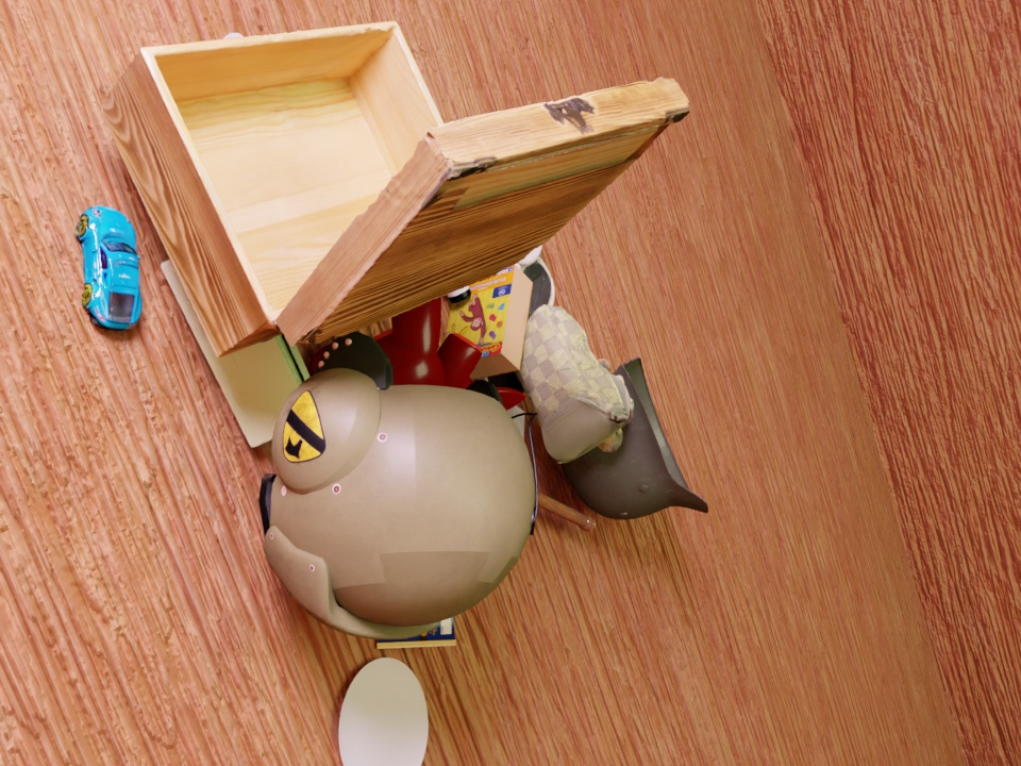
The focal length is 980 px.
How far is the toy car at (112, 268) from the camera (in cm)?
80.1
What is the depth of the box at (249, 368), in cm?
90.5
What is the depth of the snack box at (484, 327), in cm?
117.8
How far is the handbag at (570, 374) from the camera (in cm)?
117.2
